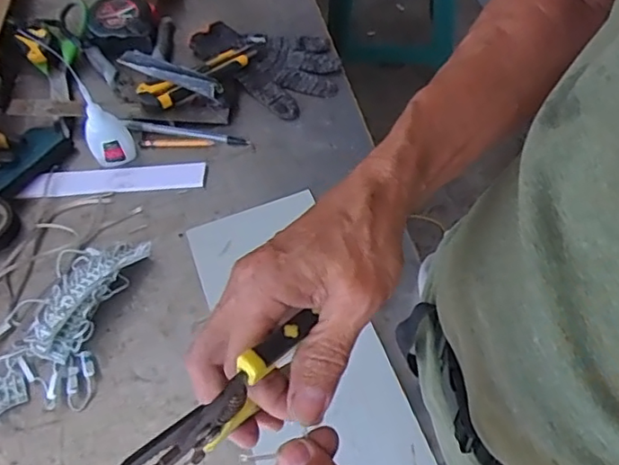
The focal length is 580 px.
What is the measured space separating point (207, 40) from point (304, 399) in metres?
0.607

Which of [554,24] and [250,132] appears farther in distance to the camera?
[250,132]

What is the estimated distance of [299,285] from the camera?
0.270 meters

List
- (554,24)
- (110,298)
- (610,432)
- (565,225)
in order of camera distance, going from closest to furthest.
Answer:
(610,432) < (565,225) < (554,24) < (110,298)

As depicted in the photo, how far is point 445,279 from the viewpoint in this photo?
0.361m

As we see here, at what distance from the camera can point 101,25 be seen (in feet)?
2.466

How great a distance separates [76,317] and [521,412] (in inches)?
16.27

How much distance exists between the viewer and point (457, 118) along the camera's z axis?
32.7 centimetres

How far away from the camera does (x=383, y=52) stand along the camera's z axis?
166.2 centimetres

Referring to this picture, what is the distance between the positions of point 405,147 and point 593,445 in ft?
0.555

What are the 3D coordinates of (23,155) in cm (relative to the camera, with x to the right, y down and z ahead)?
(-31.8, -8.7, 67.0)

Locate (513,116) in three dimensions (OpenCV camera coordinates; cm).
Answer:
(12.8, -7.3, 35.4)

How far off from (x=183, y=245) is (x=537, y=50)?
15.58 inches

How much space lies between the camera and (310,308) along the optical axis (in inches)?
10.88

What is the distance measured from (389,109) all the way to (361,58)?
168mm

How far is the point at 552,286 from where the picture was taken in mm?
275

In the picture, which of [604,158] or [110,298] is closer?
[604,158]

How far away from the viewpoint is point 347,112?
702 mm

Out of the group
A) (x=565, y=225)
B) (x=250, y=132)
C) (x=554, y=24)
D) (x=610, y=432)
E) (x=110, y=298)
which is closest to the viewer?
(x=610, y=432)

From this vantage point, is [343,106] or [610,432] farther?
[343,106]

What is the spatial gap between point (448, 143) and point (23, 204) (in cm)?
50.6

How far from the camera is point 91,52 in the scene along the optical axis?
2.484 feet

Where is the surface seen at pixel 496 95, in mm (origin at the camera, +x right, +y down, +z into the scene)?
(114, -83, 343)
